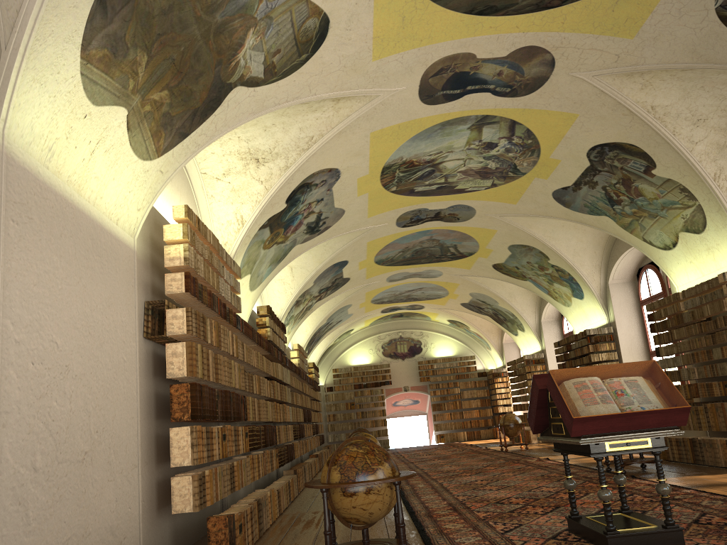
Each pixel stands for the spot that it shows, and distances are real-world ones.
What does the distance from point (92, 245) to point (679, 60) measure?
9.45m

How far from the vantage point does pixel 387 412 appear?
39296mm

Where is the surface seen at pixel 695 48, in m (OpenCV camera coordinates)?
(5.27, -3.75, 9.99)

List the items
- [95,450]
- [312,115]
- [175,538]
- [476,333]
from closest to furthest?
1. [95,450]
2. [175,538]
3. [312,115]
4. [476,333]

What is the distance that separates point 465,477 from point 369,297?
47.7 feet

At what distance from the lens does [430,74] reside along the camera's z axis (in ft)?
36.2

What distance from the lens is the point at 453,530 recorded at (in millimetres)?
8673

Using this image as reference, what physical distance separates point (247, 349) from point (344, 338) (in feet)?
83.7

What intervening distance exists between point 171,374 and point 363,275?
16482 mm

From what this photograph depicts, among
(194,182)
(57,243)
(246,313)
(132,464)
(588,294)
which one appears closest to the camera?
(57,243)

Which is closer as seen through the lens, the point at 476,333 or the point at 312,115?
the point at 312,115

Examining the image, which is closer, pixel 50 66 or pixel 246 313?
pixel 50 66

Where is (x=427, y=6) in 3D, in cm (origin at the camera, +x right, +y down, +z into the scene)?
(93, -405, 913)

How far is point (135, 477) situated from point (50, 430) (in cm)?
214

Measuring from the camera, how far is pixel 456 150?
1454cm

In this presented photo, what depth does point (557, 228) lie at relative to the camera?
1940cm

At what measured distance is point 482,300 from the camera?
29.7 m

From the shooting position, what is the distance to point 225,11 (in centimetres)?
720

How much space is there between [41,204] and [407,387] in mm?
32944

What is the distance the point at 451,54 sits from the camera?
10.6m

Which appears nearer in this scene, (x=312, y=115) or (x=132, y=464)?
(x=132, y=464)

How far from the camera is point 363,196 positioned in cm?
1590

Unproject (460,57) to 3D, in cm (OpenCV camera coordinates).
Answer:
(165, -387, 1069)
